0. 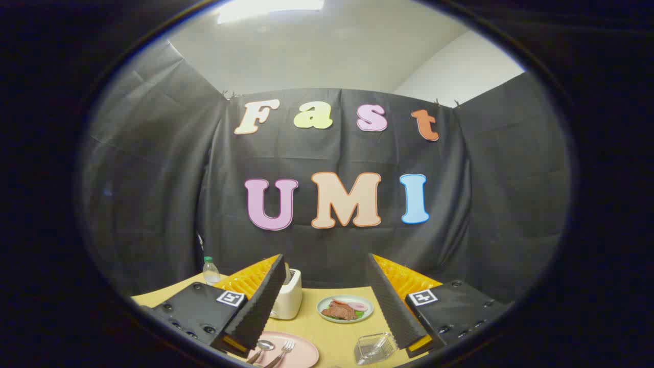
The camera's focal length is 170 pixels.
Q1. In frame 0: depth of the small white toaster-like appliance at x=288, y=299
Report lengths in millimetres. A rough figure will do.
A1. Roughly 381 mm from the viewpoint.

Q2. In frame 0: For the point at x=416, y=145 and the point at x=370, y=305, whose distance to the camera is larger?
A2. It would be the point at x=416, y=145.

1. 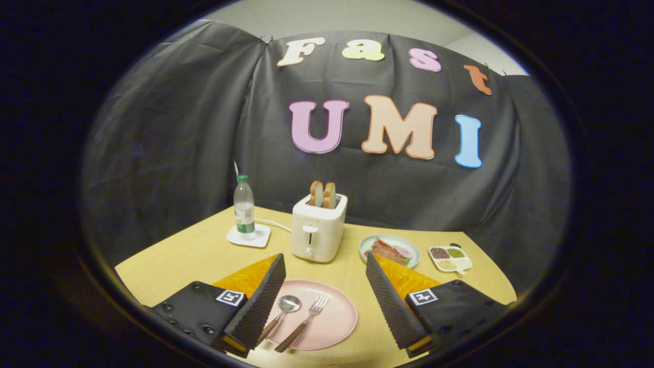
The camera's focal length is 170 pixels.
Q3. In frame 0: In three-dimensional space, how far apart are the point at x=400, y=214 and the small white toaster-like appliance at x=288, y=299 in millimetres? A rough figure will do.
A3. Close to 699 mm.

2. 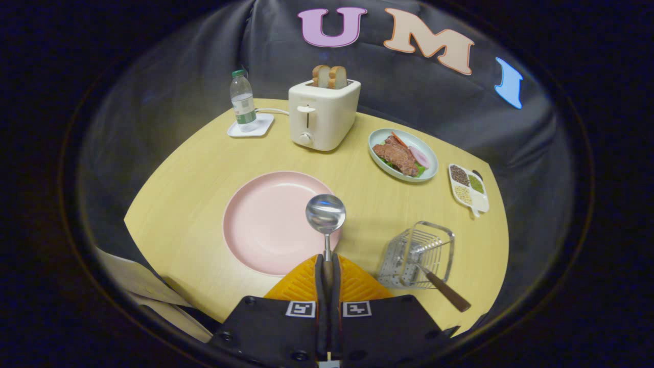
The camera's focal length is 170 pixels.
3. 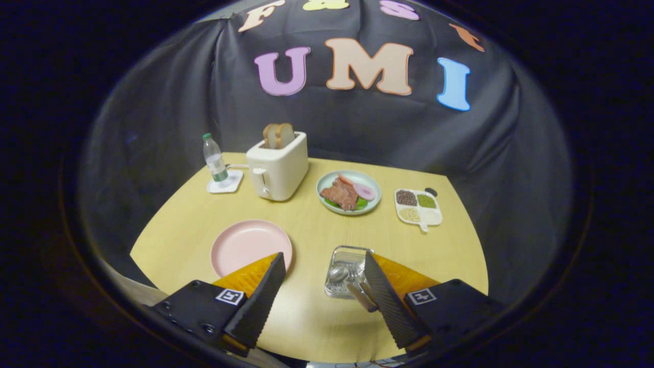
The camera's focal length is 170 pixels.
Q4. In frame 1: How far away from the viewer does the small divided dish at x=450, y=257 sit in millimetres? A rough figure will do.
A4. The camera is 416 mm from the small divided dish at x=450, y=257.

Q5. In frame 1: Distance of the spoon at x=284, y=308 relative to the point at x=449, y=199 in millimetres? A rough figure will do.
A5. Looks like 846 mm.

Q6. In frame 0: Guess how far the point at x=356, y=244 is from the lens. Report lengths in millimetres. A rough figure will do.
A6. I'd say 802 mm.

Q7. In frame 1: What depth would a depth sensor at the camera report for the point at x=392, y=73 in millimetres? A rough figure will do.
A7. Somewhere near 600 mm.

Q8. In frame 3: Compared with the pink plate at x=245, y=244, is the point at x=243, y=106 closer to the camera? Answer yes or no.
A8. no

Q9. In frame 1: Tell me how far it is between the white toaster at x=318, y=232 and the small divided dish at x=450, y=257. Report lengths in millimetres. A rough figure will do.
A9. 461 mm or so.

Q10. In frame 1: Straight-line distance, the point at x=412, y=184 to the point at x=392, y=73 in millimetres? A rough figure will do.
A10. I get 659 mm.

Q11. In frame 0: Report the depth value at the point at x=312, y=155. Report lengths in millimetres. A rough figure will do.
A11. Around 890 mm.

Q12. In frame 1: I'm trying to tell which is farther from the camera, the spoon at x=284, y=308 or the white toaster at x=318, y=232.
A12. The white toaster, I'd say.

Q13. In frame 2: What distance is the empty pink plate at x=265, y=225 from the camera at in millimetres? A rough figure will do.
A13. 280 mm from the camera.

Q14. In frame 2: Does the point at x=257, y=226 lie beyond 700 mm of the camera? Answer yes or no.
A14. no

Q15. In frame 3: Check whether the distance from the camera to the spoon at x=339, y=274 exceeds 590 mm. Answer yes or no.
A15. no

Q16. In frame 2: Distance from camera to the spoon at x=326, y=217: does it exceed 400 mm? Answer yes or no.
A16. no

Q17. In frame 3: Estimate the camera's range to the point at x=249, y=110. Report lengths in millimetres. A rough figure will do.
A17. The camera is 709 mm from the point at x=249, y=110.

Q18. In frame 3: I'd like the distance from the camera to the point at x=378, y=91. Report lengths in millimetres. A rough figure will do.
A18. 550 mm.

